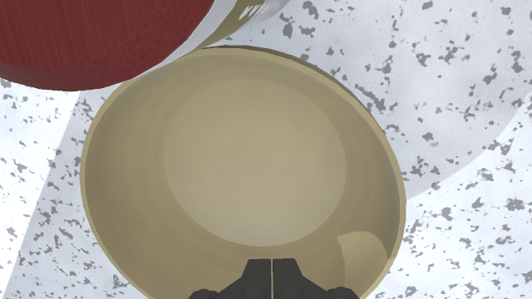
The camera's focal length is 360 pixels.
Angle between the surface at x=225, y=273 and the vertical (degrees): 29°
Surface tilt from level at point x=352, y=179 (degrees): 44°
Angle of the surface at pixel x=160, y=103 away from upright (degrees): 37°
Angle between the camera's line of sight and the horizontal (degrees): 66°
